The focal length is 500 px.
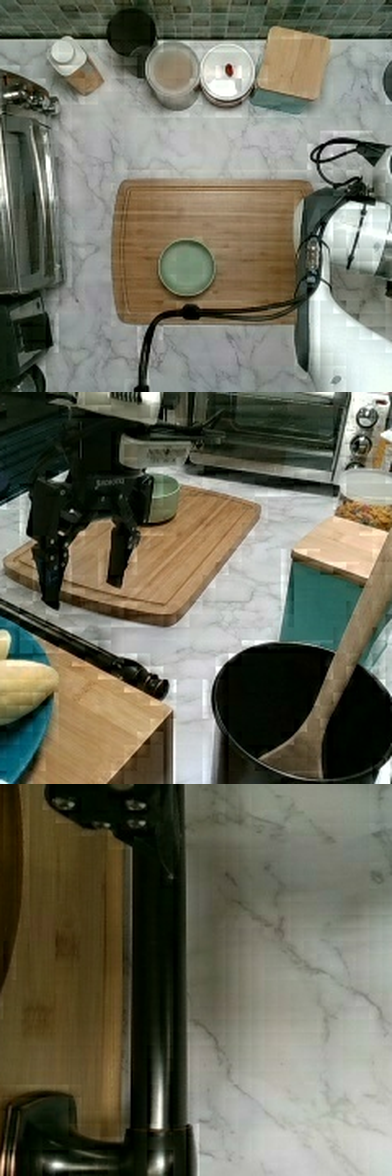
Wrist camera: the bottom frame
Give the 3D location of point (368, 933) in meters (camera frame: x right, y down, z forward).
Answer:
(0.090, -0.024, 0.263)

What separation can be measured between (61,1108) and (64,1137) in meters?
0.021

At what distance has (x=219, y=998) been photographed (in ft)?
0.909

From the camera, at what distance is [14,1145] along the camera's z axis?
0.173 m

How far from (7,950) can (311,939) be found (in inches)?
6.19

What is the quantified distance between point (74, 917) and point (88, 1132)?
101 mm

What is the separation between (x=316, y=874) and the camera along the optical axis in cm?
27.4

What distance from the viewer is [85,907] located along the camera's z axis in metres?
0.246

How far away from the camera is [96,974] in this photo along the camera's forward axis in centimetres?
25.5

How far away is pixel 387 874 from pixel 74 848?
16.1 centimetres

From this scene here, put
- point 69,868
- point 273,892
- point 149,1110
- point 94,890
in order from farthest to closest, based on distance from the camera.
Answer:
1. point 273,892
2. point 94,890
3. point 69,868
4. point 149,1110

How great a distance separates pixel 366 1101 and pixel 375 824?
0.146 metres

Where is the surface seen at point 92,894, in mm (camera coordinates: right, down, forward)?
(-52, -43, 254)

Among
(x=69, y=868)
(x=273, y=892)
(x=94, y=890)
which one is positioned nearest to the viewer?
(x=69, y=868)

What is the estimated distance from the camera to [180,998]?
0.194 m

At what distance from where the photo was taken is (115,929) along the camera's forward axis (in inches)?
10.93

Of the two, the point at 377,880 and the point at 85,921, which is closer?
the point at 85,921

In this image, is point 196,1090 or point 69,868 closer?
point 69,868

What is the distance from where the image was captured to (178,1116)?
0.186m

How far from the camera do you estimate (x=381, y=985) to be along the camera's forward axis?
25.8 centimetres

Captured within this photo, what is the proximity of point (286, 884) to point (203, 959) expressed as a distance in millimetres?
62

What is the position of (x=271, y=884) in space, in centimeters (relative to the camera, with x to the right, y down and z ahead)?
(4.2, -5.3, 27.9)

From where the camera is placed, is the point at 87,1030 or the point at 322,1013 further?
the point at 322,1013
